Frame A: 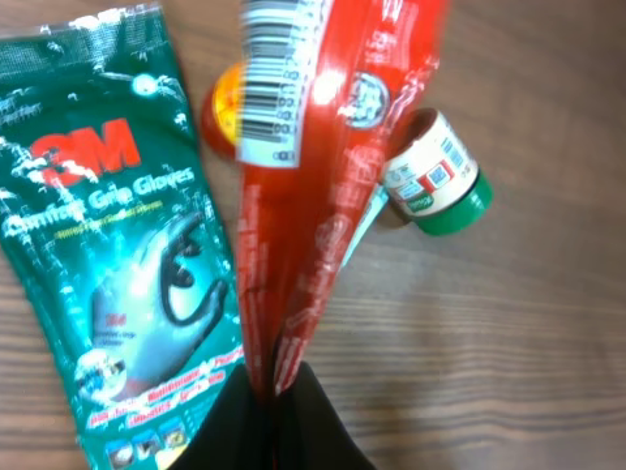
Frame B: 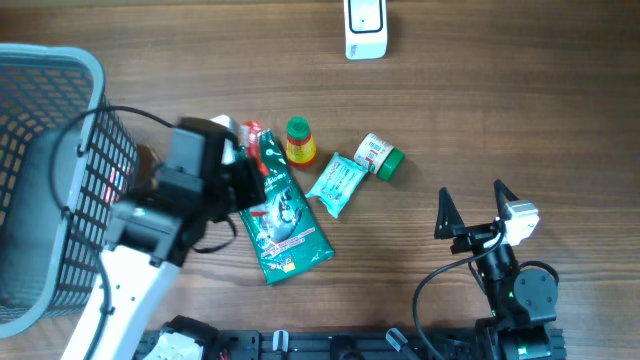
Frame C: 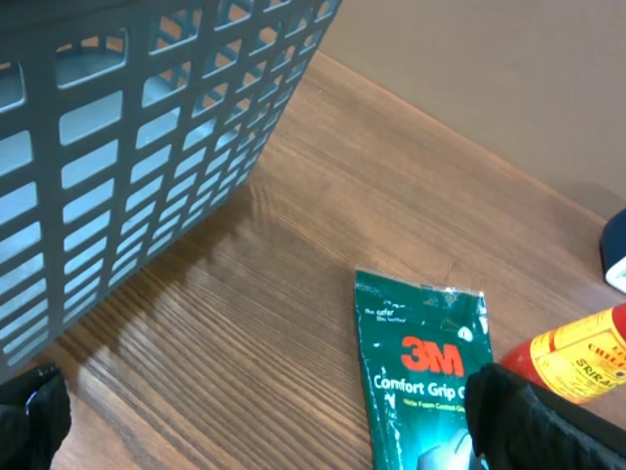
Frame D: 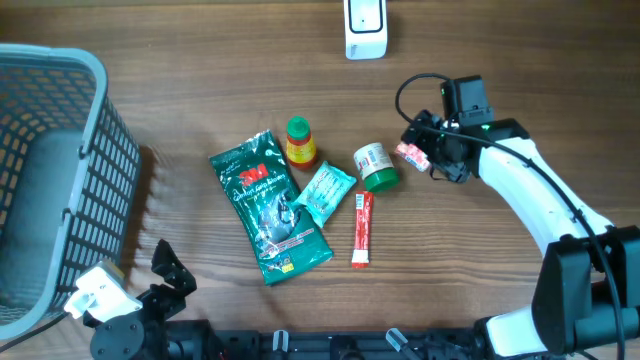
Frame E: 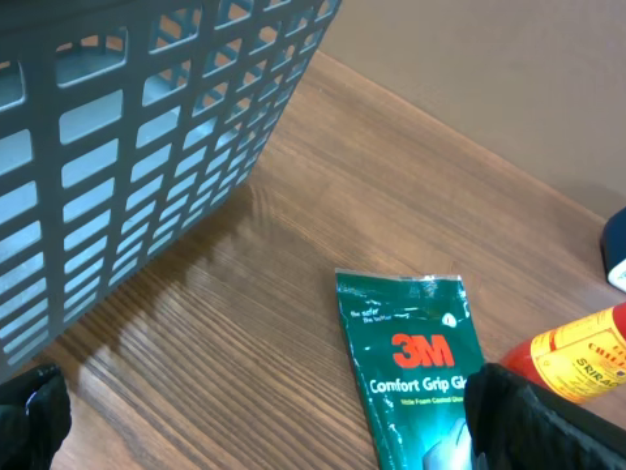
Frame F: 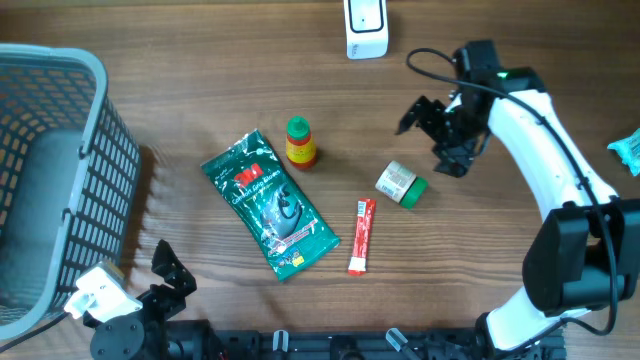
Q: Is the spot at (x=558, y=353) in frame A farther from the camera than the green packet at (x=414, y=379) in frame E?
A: yep
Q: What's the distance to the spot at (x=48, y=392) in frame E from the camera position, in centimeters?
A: around 8.4 cm
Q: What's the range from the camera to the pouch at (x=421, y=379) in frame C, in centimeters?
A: around 36.0 cm
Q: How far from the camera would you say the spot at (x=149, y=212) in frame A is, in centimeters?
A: around 26.5 cm
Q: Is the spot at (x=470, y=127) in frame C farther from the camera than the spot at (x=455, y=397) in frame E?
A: yep
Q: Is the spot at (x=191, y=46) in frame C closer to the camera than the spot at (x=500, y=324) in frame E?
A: yep
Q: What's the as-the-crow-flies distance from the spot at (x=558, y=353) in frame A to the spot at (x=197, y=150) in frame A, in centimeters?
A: around 44.7 cm
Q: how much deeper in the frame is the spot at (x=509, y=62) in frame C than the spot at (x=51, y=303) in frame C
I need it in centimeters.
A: around 38.7 cm
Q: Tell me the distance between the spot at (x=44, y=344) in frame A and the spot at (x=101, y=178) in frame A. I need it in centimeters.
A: around 11.0 cm
